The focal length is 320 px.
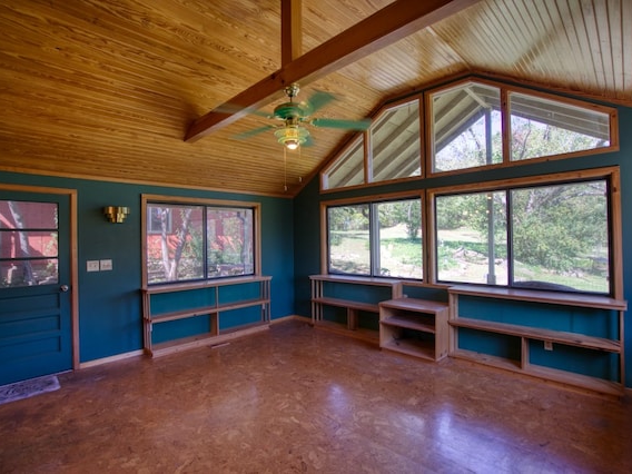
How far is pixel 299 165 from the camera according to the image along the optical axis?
219 inches

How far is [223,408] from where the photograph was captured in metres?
2.98

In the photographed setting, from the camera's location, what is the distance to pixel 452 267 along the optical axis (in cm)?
439

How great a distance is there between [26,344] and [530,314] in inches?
228

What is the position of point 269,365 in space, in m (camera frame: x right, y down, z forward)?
(-0.58, 1.61, 3.97)

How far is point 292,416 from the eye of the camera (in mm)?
2825

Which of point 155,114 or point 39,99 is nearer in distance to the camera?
point 39,99

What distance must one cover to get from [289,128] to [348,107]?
8.70 feet

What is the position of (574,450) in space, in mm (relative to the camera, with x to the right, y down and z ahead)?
(1899, 1564, 2320)

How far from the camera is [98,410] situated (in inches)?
118

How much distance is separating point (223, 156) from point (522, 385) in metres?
4.64

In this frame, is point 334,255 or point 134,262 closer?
point 134,262

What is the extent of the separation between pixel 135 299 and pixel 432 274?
13.8 feet

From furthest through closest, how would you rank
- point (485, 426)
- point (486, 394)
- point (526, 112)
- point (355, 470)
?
point (526, 112)
point (486, 394)
point (485, 426)
point (355, 470)

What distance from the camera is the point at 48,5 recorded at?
219 cm

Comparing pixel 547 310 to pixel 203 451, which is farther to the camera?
pixel 547 310

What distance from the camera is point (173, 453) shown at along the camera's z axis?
237cm

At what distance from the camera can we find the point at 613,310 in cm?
318

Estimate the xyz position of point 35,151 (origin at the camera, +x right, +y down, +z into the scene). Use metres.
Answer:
(-3.07, -0.93, 3.47)

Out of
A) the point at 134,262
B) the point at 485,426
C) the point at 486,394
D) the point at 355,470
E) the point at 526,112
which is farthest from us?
the point at 134,262

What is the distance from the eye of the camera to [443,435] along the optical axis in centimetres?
252

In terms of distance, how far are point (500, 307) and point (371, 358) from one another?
5.64 ft

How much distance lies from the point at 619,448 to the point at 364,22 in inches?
138
